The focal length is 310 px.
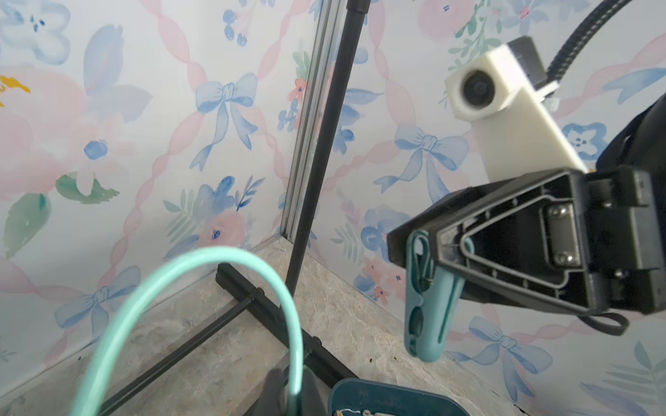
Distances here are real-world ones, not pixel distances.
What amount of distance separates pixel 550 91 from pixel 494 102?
0.034 m

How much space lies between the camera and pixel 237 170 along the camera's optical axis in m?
0.672

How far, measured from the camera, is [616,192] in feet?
0.565

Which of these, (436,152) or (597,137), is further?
(436,152)

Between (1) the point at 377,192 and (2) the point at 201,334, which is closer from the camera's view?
(2) the point at 201,334

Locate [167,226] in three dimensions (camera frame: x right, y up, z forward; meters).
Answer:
(-0.322, -0.033, 0.572)

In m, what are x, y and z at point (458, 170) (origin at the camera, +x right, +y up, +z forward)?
(0.239, 0.068, 0.655)

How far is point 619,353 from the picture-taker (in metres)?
0.614

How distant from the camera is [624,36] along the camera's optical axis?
1.588 feet

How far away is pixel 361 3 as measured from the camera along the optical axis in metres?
0.368

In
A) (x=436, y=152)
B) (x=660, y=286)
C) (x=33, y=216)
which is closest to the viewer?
(x=660, y=286)

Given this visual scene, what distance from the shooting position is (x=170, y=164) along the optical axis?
1.706 feet

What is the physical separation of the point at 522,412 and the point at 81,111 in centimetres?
90.6

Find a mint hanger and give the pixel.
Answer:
[187, 268]

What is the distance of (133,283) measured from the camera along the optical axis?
0.558m

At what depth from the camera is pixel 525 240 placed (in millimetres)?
177

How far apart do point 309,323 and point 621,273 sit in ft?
1.934

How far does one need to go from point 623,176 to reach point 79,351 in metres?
0.711
